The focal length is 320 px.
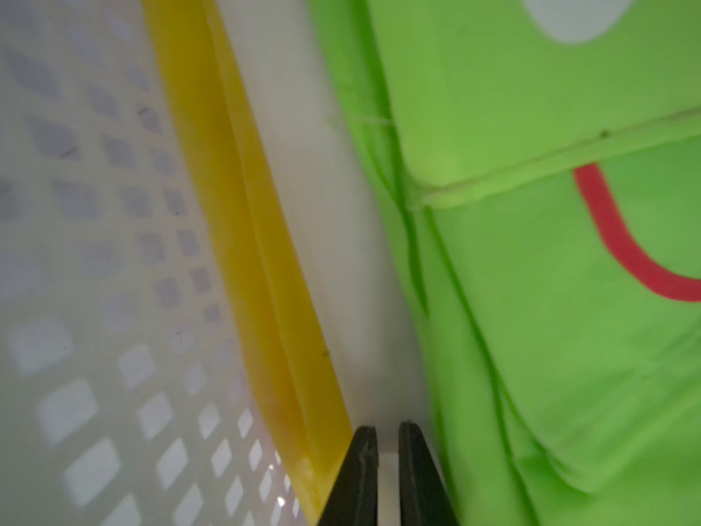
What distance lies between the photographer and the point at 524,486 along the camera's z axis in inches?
3.74

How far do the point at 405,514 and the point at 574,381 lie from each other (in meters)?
0.057

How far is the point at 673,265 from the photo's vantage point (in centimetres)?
7.7

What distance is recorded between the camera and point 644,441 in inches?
3.39

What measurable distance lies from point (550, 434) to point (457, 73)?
9.5 centimetres

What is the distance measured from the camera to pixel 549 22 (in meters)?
0.067

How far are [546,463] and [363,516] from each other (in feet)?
0.211

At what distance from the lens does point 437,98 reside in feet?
0.228

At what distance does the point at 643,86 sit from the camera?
0.069 metres

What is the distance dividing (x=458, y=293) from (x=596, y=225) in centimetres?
3.8

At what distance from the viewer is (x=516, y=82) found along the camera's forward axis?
0.229 ft

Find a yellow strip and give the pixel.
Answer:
(254, 267)

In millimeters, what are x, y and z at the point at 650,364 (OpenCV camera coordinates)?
(85, 27, 83)

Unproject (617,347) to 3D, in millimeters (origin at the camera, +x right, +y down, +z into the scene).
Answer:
(74, 22, 82)

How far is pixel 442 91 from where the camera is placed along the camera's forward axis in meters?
0.069
